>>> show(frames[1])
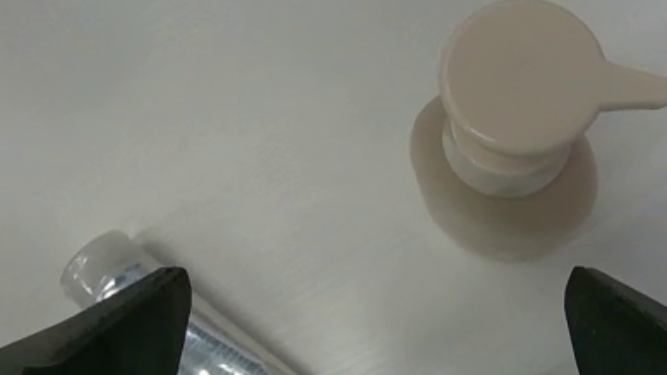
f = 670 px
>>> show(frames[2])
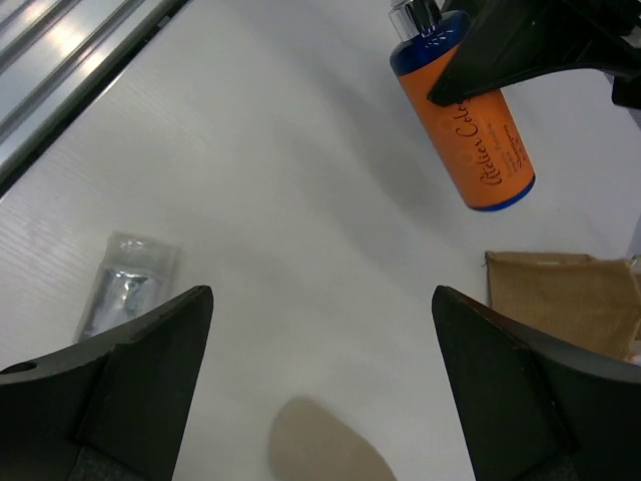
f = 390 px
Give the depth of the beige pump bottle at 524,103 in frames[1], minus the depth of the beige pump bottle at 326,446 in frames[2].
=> -7.8 inches
